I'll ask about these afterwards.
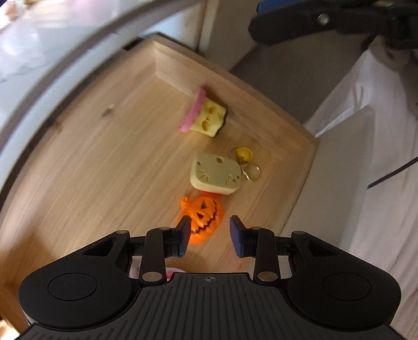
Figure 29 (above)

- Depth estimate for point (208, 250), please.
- approximately 20.4 centimetres
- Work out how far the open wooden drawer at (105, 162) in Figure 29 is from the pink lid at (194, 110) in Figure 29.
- approximately 11.8 centimetres
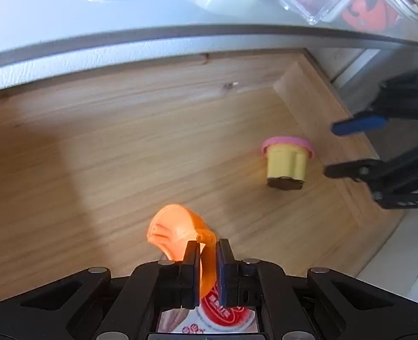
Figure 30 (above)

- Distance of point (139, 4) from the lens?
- approximately 12.5 centimetres
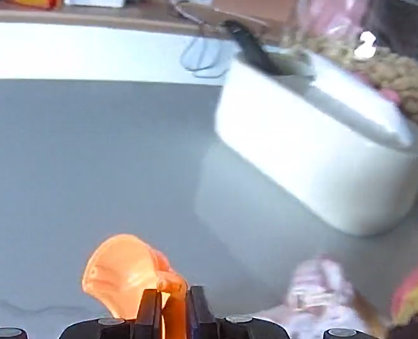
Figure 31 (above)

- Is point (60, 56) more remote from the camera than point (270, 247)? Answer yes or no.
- yes
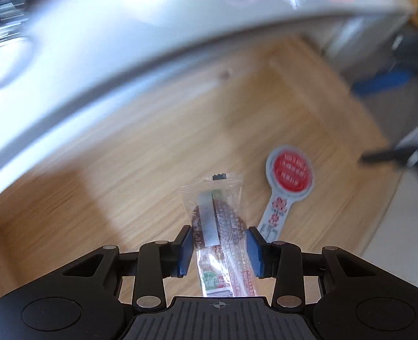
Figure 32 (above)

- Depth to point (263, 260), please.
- approximately 9.5 centimetres
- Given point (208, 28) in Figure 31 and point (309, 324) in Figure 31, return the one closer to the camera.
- point (309, 324) in Figure 31
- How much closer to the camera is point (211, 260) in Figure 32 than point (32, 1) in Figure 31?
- 125.3 centimetres
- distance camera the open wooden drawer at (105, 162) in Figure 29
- approximately 20.0 centimetres
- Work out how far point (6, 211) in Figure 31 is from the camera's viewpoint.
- approximately 35.3 centimetres
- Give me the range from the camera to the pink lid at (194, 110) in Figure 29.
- approximately 19.8 centimetres
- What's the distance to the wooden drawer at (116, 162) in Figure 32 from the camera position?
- approximately 21.0 centimetres
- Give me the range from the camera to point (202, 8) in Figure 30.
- approximately 14.2 centimetres
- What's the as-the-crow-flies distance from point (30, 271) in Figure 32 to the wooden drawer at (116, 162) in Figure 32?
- approximately 14.3 centimetres
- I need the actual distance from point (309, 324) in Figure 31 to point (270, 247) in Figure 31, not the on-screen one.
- approximately 14.0 centimetres
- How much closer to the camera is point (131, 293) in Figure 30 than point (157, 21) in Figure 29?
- 2.1 centimetres
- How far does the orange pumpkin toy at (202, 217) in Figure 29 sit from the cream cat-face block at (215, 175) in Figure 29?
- approximately 4.3 centimetres
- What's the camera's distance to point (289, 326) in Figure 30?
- approximately 6.4 centimetres
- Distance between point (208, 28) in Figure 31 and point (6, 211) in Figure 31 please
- approximately 133.0 centimetres
